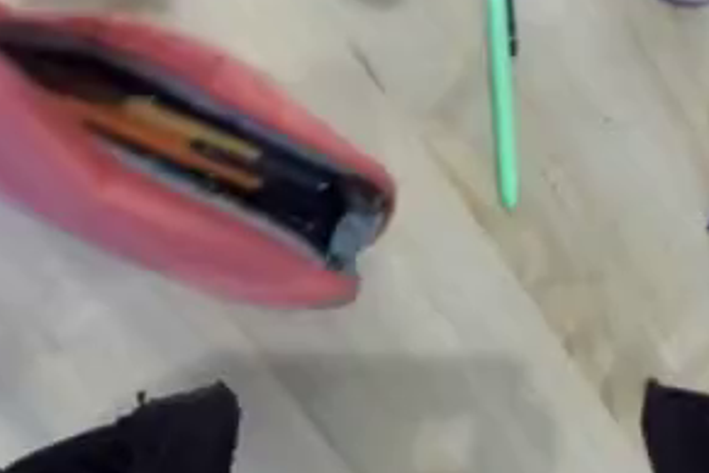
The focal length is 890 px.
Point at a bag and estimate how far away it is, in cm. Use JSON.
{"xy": [108, 152], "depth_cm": 36.3}
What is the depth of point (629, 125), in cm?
50.6
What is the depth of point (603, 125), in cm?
50.2
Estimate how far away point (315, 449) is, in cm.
47.0
